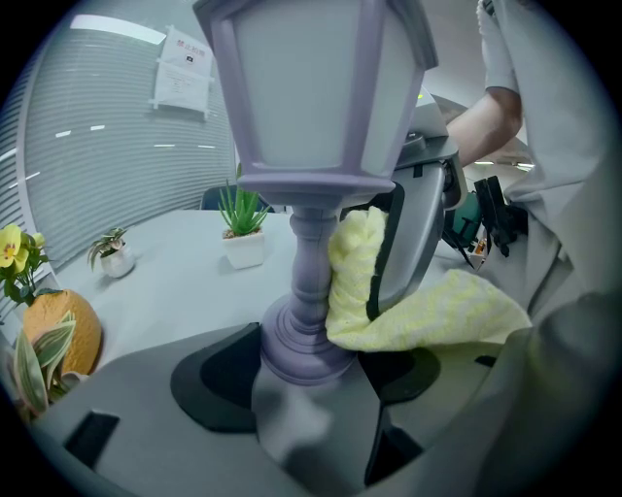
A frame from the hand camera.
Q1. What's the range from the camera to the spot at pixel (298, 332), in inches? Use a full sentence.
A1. The estimated depth of the spot at pixel (298, 332) from the camera is 3.3 inches.

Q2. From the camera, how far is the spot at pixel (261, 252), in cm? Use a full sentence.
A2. Measured from the camera, the spot at pixel (261, 252) is 18.1 centimeters away.

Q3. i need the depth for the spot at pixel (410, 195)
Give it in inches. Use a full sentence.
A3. From where the picture was taken, the spot at pixel (410, 195) is about 2.9 inches away.

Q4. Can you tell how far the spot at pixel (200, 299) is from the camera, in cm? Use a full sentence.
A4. Measured from the camera, the spot at pixel (200, 299) is 12.8 centimeters away.

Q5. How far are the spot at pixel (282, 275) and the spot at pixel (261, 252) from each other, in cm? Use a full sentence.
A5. The vector from the spot at pixel (282, 275) to the spot at pixel (261, 252) has a length of 3.9 centimeters.

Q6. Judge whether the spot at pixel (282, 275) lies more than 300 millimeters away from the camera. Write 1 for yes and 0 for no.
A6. 0

